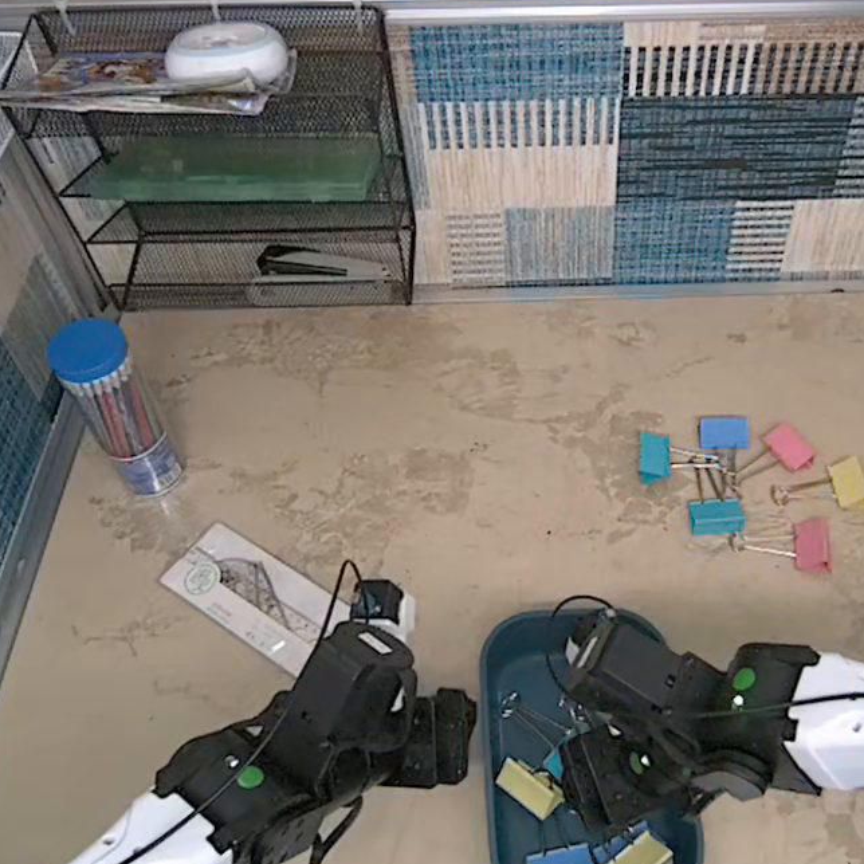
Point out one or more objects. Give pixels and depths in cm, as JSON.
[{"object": "black wire shelf rack", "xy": [220, 153], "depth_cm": 108.5}, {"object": "teal binder clip", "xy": [703, 519], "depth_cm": 101.9}, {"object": "pencil tube blue lid", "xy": [89, 357], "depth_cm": 90.7}]
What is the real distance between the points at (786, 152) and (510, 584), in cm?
56.1
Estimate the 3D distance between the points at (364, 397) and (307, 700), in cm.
54.8
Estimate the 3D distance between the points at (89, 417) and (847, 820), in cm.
75.9
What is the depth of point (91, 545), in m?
1.024
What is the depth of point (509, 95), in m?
1.070
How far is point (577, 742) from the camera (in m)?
0.749
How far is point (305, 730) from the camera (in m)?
0.628
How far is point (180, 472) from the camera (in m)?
1.058
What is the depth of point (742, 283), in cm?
126.7
